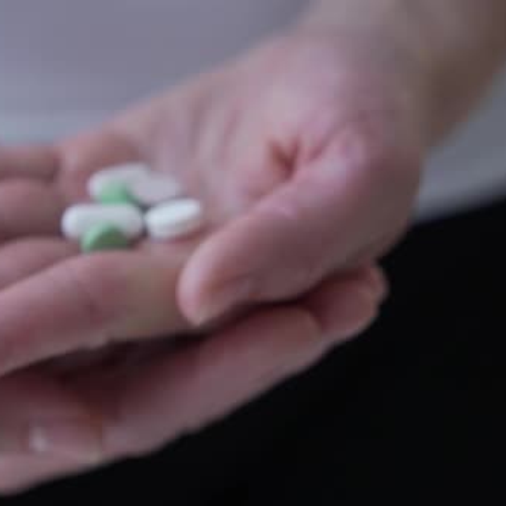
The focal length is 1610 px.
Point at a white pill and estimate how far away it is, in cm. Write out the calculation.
Pixel: (101, 215)
Edge pixels: (63, 220), (142, 220)
Size in pixels = 142 - 63 = 79 px
Physical size ≈ 1.8 cm
Distance from the camera = focal length × physical size / size in pixels = 1610 × 1.8 / 79 = 36.7 cm
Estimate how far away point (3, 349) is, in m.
0.312
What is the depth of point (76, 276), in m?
0.321
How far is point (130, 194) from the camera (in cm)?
36.6
